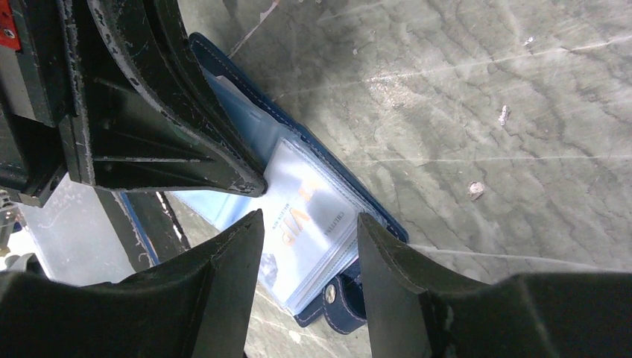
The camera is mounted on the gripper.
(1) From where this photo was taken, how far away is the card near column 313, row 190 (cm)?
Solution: The camera is 15.6 centimetres from the card near column 313, row 190.
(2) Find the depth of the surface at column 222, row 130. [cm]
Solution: Roughly 14.9 centimetres from the viewpoint.
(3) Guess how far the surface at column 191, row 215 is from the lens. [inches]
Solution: I'd say 9.9 inches.
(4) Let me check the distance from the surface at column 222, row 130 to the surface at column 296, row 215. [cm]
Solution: Estimated: 5.5 centimetres.
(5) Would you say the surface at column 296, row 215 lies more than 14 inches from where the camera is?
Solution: Nope
